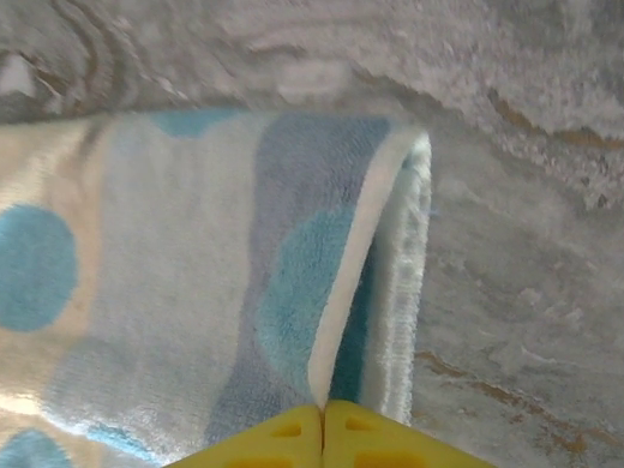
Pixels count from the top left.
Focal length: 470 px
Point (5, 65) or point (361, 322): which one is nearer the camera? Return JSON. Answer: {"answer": "point (361, 322)"}
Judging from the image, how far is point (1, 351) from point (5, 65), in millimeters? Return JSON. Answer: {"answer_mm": 120}
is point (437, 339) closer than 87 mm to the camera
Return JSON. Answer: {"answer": false}
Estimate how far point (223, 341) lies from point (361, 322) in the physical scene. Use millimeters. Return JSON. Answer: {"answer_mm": 38}
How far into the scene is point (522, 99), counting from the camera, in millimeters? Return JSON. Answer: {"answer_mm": 130}
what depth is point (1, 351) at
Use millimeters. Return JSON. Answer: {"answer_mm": 162}
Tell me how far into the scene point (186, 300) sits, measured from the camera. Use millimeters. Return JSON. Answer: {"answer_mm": 136}
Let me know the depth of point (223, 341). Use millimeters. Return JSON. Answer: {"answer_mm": 127}
